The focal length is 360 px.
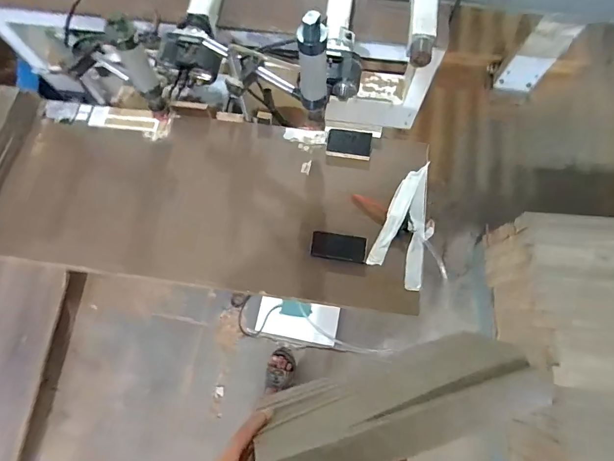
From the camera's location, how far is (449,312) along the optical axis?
5.283ft

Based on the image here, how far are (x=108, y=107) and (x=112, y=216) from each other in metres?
0.272

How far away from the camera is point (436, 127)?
188.2 cm

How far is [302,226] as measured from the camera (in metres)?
0.760

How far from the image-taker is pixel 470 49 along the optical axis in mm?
1721

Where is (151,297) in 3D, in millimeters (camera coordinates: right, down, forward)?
(-665, 289, 1552)

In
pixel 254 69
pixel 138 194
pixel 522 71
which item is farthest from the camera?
pixel 522 71

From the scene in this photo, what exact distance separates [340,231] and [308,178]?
0.454 ft

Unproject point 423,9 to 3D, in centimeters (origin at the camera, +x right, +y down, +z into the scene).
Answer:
(27.5, -52.1, 85.5)

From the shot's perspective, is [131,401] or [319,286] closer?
[319,286]

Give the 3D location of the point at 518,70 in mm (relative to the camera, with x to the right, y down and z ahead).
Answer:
(932, -707, 1600)

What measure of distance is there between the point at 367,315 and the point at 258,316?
0.511 m

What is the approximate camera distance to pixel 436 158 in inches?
74.42

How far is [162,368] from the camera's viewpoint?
5.010ft

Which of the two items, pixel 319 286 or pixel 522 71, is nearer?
pixel 319 286

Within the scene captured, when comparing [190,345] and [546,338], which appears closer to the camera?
[546,338]

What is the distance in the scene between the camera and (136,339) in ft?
5.022

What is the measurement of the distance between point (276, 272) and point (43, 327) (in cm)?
121.6

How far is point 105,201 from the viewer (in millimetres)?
774

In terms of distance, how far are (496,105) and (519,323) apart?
1.013 metres

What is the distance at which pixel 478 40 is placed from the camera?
169.2 cm

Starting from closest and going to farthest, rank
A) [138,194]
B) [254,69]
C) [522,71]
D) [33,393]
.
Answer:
[254,69] → [138,194] → [33,393] → [522,71]

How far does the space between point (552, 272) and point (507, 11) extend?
1.170 metres
